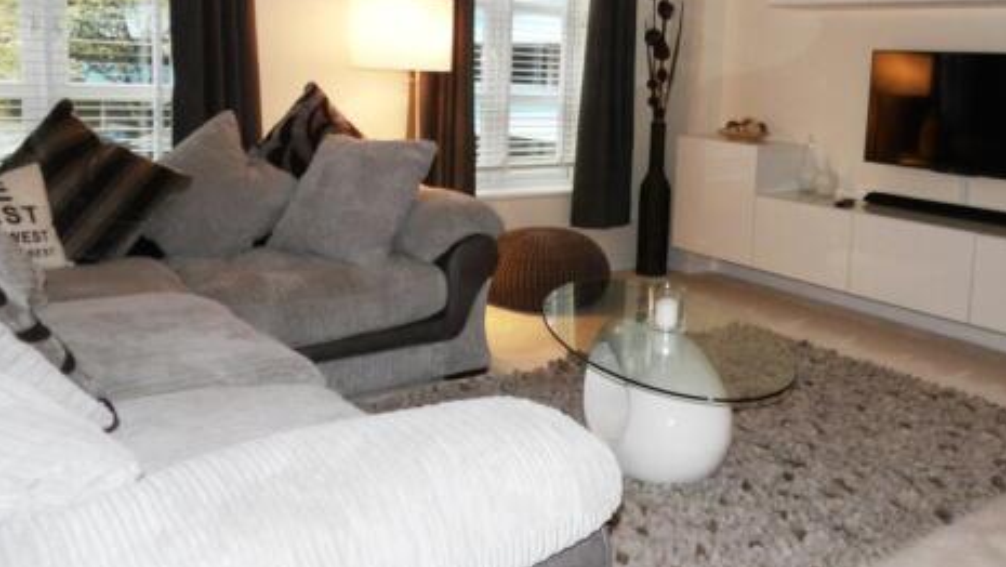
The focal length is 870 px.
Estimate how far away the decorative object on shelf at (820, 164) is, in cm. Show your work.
Edges: (813, 135), (815, 195)
Physical size: about 31.1 cm
Size in pixels = sqrt((815 - 813)^2 + (195 - 135)^2) = 60 px
Distance from the camera = focal length * physical size / size in pixels = 870 * 31.1 / 60 = 450.9 cm
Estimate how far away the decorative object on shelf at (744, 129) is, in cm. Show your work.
Edges: (719, 130), (769, 133)
Physical size: about 28.2 cm
Size in pixels = sqrt((769 - 719)^2 + (133 - 130)^2) = 50 px
Distance from the camera = focal length * physical size / size in pixels = 870 * 28.2 / 50 = 490.7 cm
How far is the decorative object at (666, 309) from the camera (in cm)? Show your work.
Edges: (665, 278), (665, 332)
Physical size: about 18.2 cm
Size in pixels = 332 - 278 = 54 px
Distance from the camera = focal length * physical size / size in pixels = 870 * 18.2 / 54 = 293.2 cm
